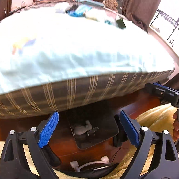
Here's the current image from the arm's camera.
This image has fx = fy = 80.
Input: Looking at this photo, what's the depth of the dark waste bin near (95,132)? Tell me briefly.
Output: 46.7 centimeters from the camera.
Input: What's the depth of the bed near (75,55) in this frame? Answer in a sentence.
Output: I'd say 11.8 centimeters.
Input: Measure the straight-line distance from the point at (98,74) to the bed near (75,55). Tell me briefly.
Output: About 5.3 centimeters apart.
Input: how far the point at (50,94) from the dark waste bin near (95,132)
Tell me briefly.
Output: Roughly 42.9 centimeters in a straight line.
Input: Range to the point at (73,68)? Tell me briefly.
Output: Somewhere near 12.4 centimeters.
